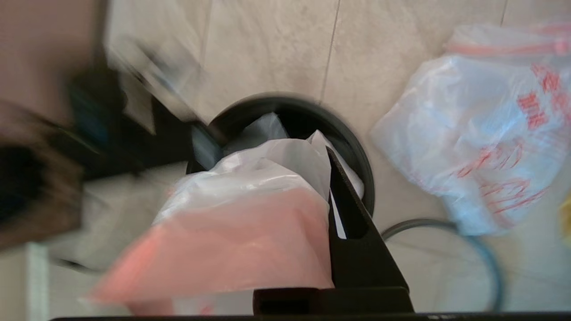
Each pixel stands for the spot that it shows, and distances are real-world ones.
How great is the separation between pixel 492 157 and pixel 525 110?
0.346 feet

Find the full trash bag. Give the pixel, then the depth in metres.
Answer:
(477,146), 0.430 metres

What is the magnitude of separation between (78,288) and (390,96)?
976 mm

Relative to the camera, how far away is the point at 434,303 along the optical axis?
1.857 ft

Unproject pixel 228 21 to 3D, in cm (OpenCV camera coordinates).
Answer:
(-13.0, -31.6, 64.0)

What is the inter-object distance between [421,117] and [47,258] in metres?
1.070

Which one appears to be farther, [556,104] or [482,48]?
[482,48]

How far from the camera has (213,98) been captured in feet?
2.205

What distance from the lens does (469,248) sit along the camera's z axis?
540mm

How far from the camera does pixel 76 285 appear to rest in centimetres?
82.2

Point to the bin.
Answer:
(352, 146)

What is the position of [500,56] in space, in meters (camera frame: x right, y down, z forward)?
(0.297, -0.147, 0.394)

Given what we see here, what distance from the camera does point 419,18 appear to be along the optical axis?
1.754 feet

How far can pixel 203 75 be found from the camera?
2.208ft

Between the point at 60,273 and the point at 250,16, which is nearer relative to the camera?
the point at 250,16

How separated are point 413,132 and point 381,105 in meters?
0.114

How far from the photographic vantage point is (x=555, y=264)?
1.663ft

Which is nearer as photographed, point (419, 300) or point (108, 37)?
point (419, 300)

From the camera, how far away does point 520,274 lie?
0.522 m
